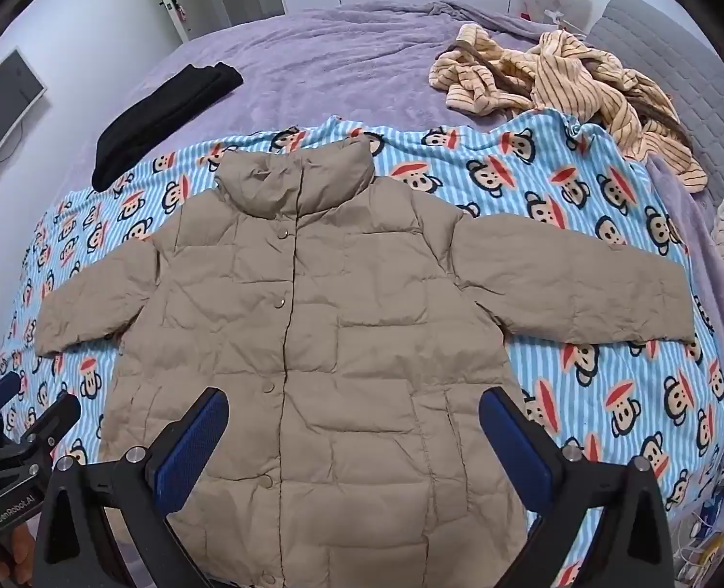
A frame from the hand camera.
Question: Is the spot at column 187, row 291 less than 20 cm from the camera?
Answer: no

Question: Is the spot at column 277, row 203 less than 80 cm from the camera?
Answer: yes

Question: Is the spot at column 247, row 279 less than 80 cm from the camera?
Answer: yes

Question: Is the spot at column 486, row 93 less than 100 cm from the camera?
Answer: yes

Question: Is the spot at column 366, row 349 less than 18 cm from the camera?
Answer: no

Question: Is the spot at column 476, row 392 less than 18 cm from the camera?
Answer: no

